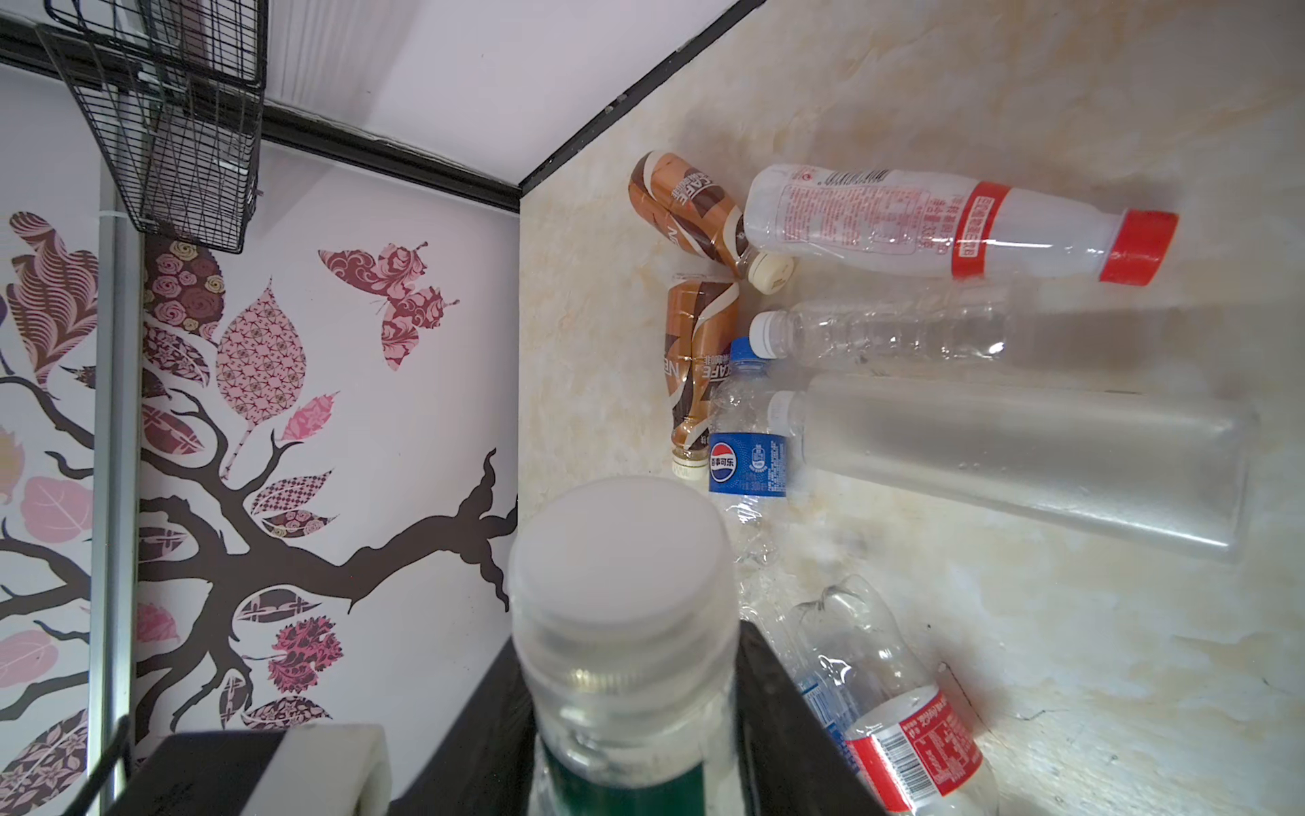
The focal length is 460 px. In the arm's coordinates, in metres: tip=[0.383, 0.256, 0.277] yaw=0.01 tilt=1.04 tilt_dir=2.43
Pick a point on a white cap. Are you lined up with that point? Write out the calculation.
White cap: at (772, 267)
Spot straight below the gripper: (999, 525)
Offset right in the picture ≈ -0.111 m
Offset up in the picture ≈ 0.166 m
Picture right, in the arm's axes = (cos(yaw), sin(yaw)) = (cos(0.01), sin(0.01)) = (1.000, 0.010)
Picture up, in the arm's axes = (-sin(yaw), cos(yaw)) = (-0.010, 1.000)
Move = offset right · picture right + offset up · picture up = -0.111 · (1.000, 0.010) + 0.166 · (-0.010, 1.000) = (-0.113, 0.165) m
Target = tip + move = (0.383, 0.256) + (-0.113, 0.165) = (0.270, 0.421) m
Length of the move = √((-0.113)² + 0.165²) = 0.200 m
Lined up (within 0.02 m)? 0.200 ≥ 0.02, so no
